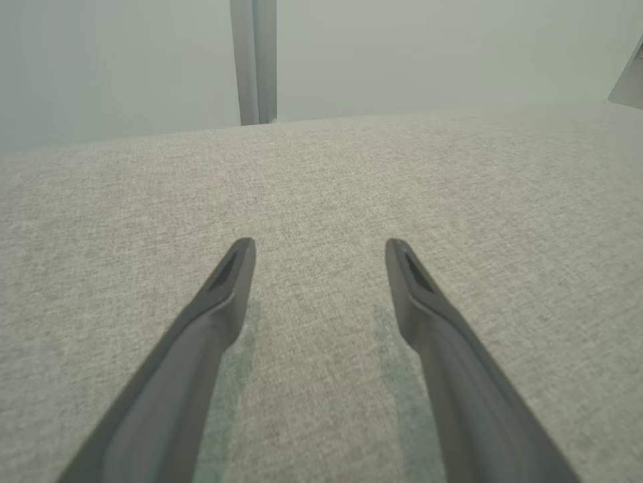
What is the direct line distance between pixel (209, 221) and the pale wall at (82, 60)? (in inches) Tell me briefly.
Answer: The distance from pixel (209, 221) to the pale wall at (82, 60) is 17.3 inches.
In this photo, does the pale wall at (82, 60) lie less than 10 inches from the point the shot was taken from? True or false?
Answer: false
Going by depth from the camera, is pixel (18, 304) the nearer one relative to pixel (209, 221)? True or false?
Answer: true
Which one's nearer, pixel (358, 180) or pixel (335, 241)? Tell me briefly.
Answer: Between pixel (358, 180) and pixel (335, 241), the lens is nearest to pixel (335, 241).
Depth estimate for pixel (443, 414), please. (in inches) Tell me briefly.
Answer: In this image, the depth of pixel (443, 414) is roughly 2.6 inches.
